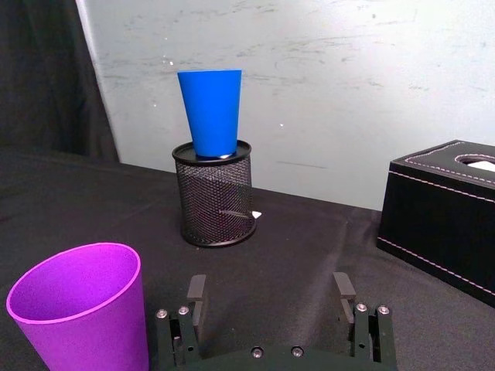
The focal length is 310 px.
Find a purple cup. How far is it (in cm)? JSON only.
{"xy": [76, 305], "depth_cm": 18.8}
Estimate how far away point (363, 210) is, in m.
0.395
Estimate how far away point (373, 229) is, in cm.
35.2
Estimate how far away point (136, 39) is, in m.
0.849
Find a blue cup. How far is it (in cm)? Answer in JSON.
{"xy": [210, 92], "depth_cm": 27.6}
